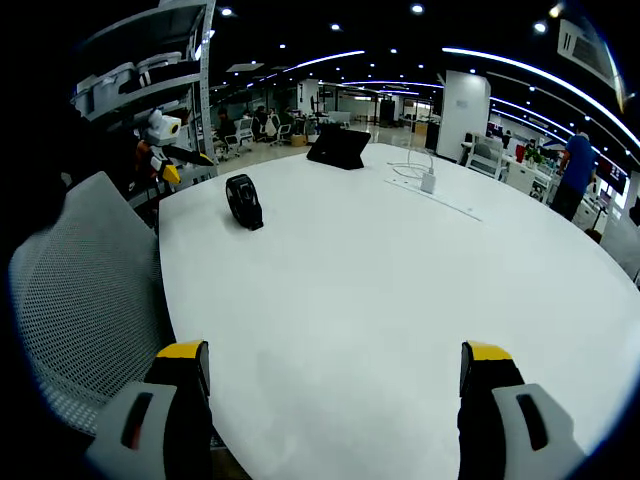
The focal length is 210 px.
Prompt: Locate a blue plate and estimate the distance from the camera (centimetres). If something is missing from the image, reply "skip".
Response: skip

Prompt: I want to know how far the spot at pixel (489, 133) is from the camera. No need to be exact. Tell me briefly.
Response: 362 cm or so.

Prompt: Locate the tape measure and estimate the distance from the camera (centimetres). If something is missing from the image, reply "skip".
Response: (243, 201), 35 cm

Prompt: in the picture how much farther away the spot at pixel (299, 86) is than the spot at pixel (206, 309)
No need to be exact. Tell me briefly.
Response: 485 cm.

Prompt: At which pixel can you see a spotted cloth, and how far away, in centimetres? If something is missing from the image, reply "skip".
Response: skip

